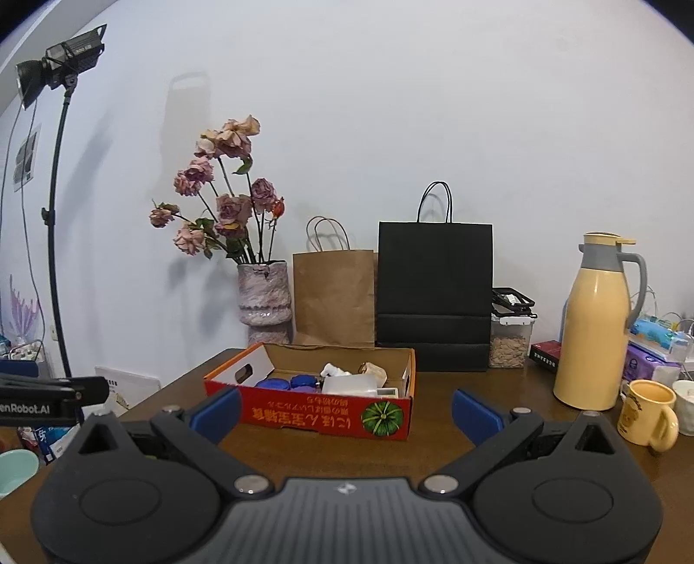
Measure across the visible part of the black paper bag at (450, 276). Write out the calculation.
True size ~ 25.1 cm
Endpoints: (377, 274), (492, 278)
Size in pixels = sqrt((492 - 377)**2 + (278 - 274)**2) = 115 px
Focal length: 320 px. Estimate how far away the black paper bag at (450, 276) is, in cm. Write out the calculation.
Depth = focal length * true size / size in pixels = 320 * 25.1 / 115 = 69.8 cm
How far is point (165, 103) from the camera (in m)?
0.806
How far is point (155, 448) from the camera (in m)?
0.073
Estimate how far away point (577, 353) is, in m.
0.461
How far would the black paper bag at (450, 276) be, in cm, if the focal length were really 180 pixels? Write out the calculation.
Depth = focal length * true size / size in pixels = 180 * 25.1 / 115 = 39.3 cm
